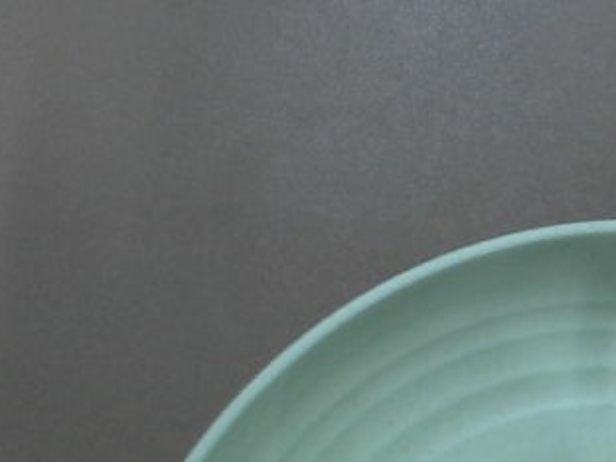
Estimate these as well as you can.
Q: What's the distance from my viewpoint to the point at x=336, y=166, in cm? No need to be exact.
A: 22
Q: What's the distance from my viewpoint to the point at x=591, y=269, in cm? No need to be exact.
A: 19
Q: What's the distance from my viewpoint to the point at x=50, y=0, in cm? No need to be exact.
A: 22
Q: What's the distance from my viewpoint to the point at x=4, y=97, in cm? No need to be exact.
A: 22
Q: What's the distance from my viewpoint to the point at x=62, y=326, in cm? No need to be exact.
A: 21
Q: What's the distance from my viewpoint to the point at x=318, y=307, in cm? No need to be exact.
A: 21
